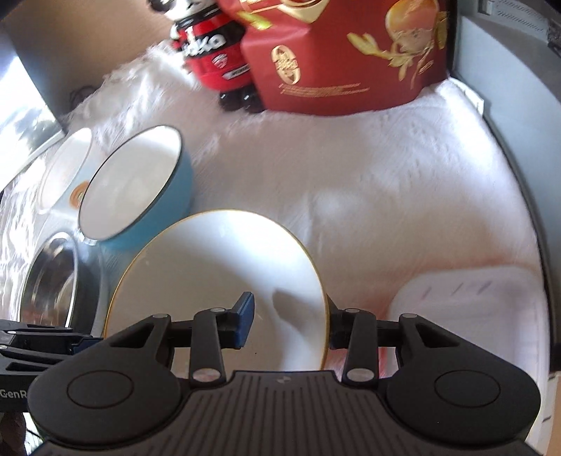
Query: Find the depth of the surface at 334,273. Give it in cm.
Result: Looks like 19.6 cm.
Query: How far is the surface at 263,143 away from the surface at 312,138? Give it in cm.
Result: Approximately 5.6 cm.
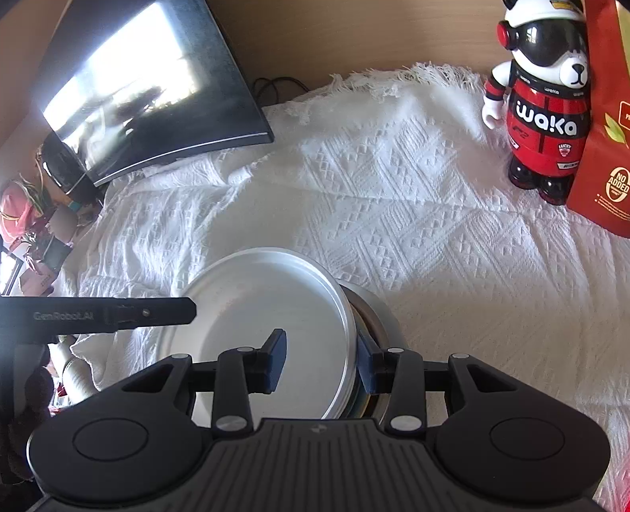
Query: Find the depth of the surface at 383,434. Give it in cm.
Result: Looks like 5.1 cm.
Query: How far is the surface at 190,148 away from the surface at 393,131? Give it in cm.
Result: Approximately 33.9 cm.
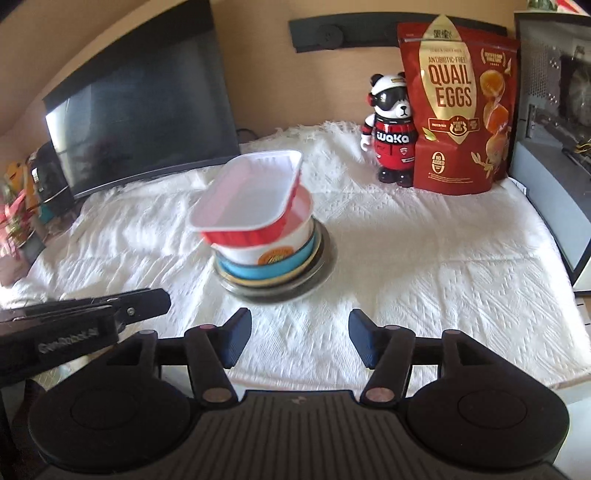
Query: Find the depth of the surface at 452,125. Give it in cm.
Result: Looks like 41.2 cm.
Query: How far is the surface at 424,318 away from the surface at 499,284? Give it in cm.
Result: Approximately 14.5 cm.
